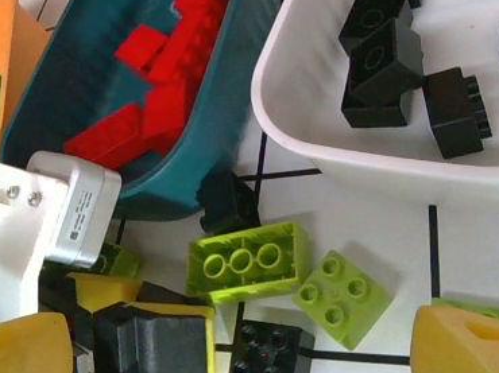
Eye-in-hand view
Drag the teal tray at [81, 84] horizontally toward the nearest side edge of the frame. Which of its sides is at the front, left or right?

left

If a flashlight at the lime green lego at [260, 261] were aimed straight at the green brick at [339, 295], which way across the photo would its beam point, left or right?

right

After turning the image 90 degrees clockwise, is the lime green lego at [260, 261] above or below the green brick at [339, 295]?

above

